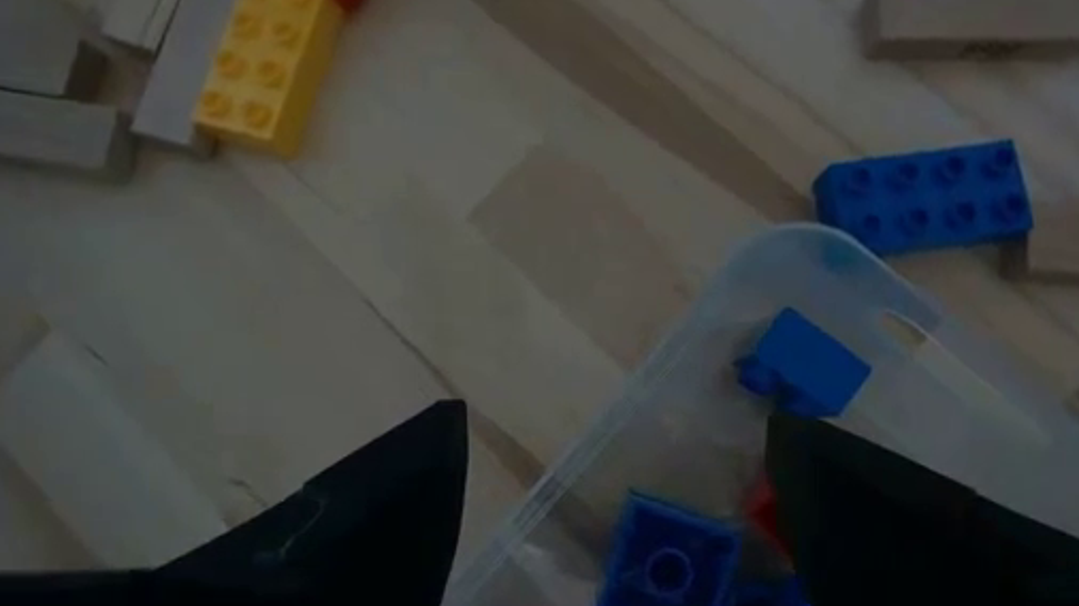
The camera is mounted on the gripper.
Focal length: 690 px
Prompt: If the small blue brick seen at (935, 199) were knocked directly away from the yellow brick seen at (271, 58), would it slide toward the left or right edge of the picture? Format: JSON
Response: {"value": "right"}

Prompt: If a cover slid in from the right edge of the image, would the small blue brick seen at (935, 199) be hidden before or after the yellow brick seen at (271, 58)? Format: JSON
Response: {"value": "before"}

